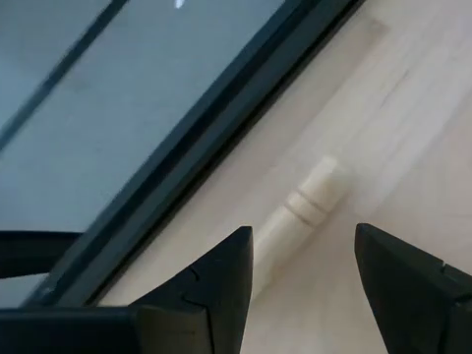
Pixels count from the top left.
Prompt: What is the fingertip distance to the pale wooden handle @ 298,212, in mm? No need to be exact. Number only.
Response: 25

